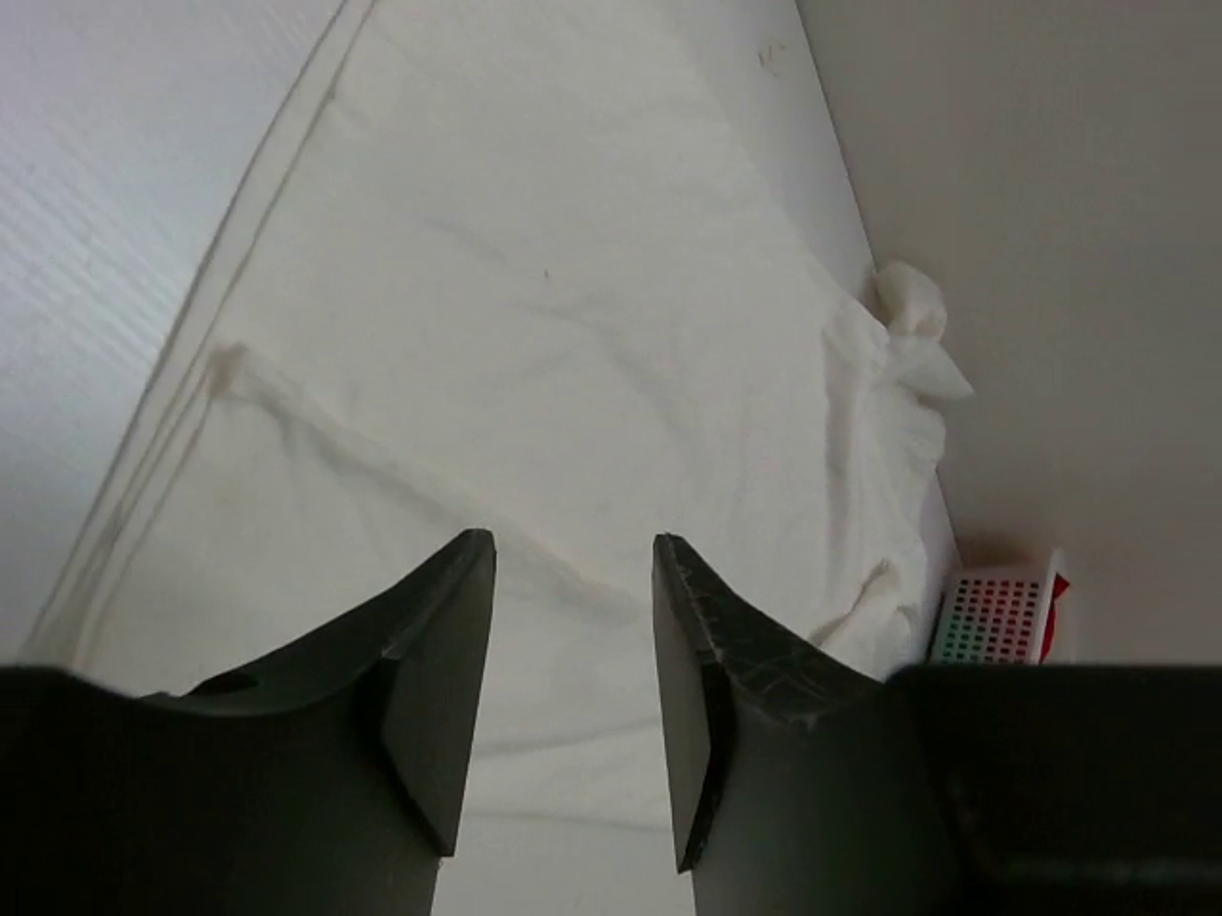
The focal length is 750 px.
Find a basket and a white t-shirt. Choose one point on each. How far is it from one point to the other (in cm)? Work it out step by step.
Basket: at (993, 611), depth ≈ 74.8 cm
White t-shirt: at (573, 287), depth ≈ 32.5 cm
Gap in the image plane ≈ 46.7 cm
Depth gap = 74.8 − 32.5 = 42.3 cm
Straight-line distance = √(gap in the image plane² + depth gap²) = √(46.7² + 42.3²) = 63.0 cm
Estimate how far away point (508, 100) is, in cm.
29.0
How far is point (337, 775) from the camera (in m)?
0.065
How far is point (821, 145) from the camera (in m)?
0.501
